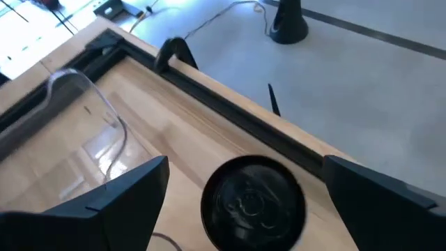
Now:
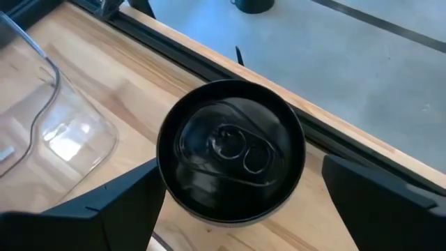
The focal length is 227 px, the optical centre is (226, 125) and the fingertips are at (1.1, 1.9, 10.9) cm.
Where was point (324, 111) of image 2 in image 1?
[341, 153]
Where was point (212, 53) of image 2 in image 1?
[246, 101]
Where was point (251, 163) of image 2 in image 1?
[265, 220]
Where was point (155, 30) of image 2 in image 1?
[196, 81]
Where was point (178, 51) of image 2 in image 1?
[215, 100]
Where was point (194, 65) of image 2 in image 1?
[228, 112]
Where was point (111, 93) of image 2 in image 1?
[158, 133]
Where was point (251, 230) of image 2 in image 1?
out of view
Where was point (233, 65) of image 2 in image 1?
[263, 112]
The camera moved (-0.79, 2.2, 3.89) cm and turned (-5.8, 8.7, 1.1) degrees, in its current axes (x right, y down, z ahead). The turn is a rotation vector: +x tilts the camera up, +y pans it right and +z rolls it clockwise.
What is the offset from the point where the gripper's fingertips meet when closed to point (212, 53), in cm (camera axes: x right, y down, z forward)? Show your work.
In image 1: (246, 101)
Lens distortion: small
With the camera's turn undone = (246, 101) rotated by (5.8, -8.7, -1.1) degrees = (211, 77)
Parallax in y = 77 - 53 = 24 px
Pixels from centre = 77 - 125 = -48 px
Depth = (focal length * move down - pixels from centre * move ahead) / parallax = (227 * 2.2 - (-48) * 3.89) / 24 = (499.4 - (-186.72)) / 24 = 686.12 / 24 = 28.6 cm
Right of the camera = (x - centre x) * depth / focal length = (212 - 226) * 28.6 / 227 = -1.8 cm
Down from the camera = (y - centre y) * depth / focal length = (53 - 125) * 28.6 / 227 = -9.1 cm
Offset = (right, down, depth) - fingertips = (-1.8, -9.1, 28.6) - (1.1, 1.9, 10.9) = (-2.9, -11.0, 17.7) cm
Between the fingers? no
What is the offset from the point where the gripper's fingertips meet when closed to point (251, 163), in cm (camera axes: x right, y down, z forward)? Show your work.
In image 1: (265, 220)
Lens distortion: small
With the camera's turn undone = (265, 220) rotated by (5.8, -8.7, -1.1) degrees = (231, 192)
Parallax in y = 192 - 163 = 29 px
Pixels from centre = 192 - 125 = 67 px
Depth = (focal length * move down - pixels from centre * move ahead) / parallax = (227 * 2.2 - 67 * 3.89) / 29 = (499.4 - 260.63) / 29 = 238.77 / 29 = 8.2 cm
Right of the camera = (x - centre x) * depth / focal length = (251 - 226) * 8.2 / 227 = 0.9 cm
Down from the camera = (y - centre y) * depth / focal length = (163 - 125) * 8.2 / 227 = 1.4 cm
Offset = (right, down, depth) - fingertips = (0.9, 1.4, 8.2) - (1.1, 1.9, 10.9) = (-0.2, -0.5, -2.7) cm
Between the fingers? maybe
